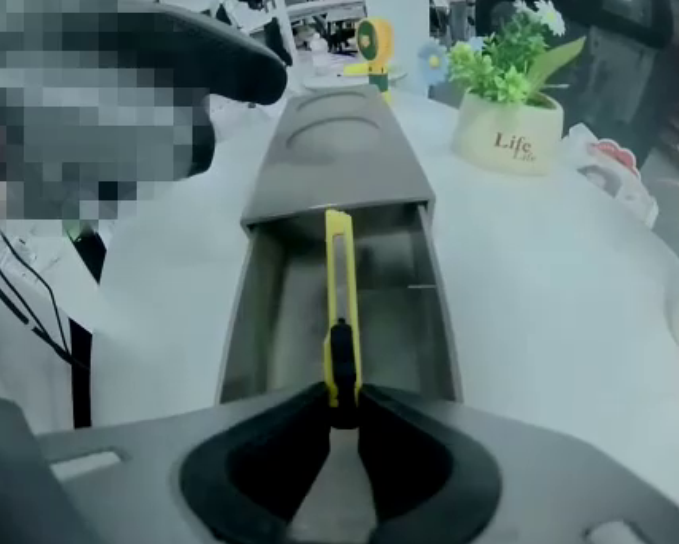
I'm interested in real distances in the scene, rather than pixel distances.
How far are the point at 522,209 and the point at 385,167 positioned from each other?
5.97 inches

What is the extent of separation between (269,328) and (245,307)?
0.030 metres

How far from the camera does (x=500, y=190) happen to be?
0.212 meters

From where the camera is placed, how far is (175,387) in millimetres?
149

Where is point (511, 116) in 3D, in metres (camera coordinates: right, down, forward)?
(0.162, -0.146, 0.175)

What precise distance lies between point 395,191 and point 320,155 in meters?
0.074

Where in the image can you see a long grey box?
(252, 288)

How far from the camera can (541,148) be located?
0.186 m

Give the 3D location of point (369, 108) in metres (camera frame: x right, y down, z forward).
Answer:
(0.030, -0.163, 0.212)

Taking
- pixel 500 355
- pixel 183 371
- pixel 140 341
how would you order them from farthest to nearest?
1. pixel 140 341
2. pixel 183 371
3. pixel 500 355

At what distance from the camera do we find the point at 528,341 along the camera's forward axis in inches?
5.19

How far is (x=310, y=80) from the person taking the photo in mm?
972

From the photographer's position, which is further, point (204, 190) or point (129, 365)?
point (204, 190)

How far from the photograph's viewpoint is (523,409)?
11.0 cm

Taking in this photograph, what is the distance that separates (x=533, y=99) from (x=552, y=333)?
0.774ft

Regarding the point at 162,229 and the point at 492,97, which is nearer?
the point at 492,97

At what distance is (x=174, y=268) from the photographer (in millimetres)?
223

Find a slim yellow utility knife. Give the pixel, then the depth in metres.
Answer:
(336, 275), 0.112 metres

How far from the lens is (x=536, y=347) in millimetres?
129
